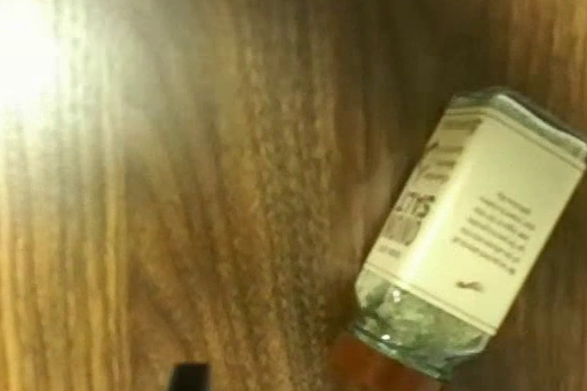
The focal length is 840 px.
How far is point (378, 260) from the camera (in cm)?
29.5
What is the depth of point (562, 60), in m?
0.313
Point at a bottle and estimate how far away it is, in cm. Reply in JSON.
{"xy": [501, 164], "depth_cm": 27.0}
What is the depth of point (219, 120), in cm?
29.3
